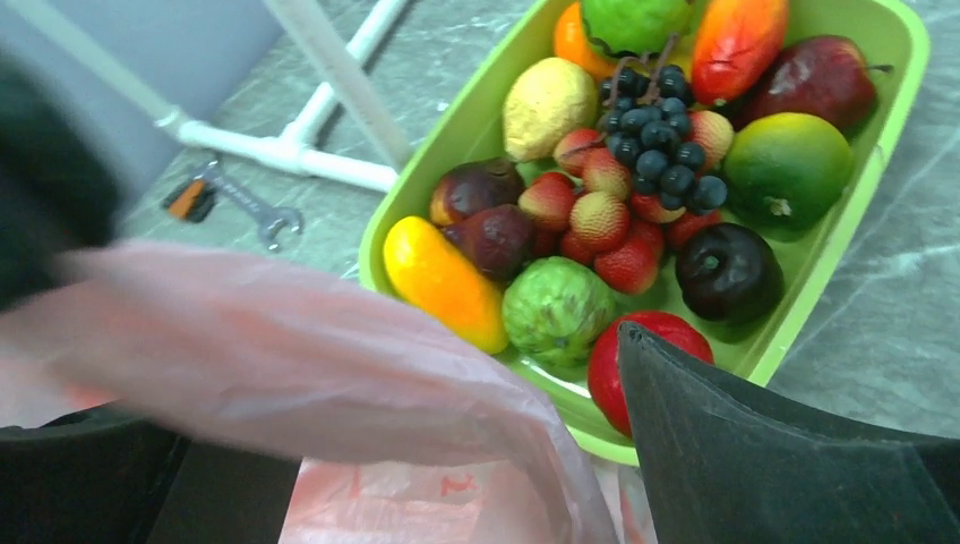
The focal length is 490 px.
To bring the lime-green tray located at <814, 261> to the small wrench located at <274, 218>, should the robot move it toward the left or the right side of the image? left
is the small wrench located at <274, 218> farther from the camera than the lime-green tray located at <814, 261> or closer? one word please farther
